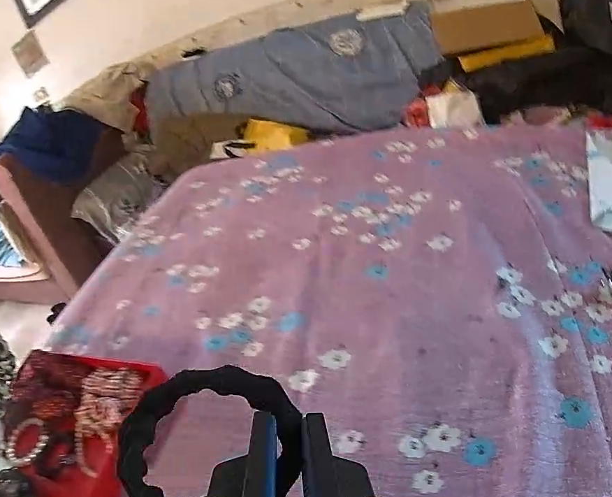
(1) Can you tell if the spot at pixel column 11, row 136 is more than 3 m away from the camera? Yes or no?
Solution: no
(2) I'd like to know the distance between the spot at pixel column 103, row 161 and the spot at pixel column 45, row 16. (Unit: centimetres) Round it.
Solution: 129
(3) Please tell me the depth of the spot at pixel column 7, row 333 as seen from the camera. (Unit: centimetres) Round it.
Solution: 219
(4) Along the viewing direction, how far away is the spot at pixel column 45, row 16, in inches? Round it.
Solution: 82
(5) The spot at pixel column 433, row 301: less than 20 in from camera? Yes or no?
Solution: yes
